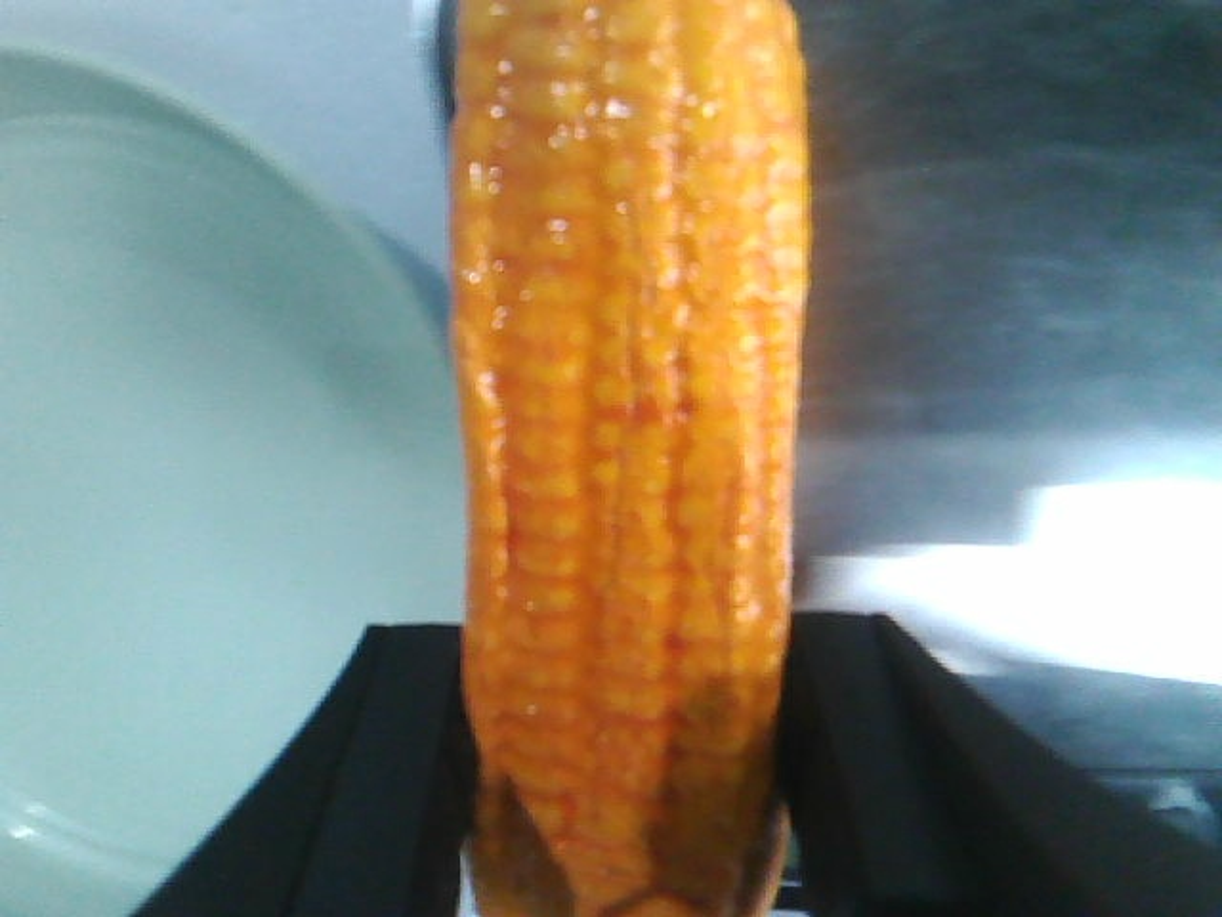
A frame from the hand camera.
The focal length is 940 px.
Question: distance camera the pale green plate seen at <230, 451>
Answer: approximately 20.5 centimetres

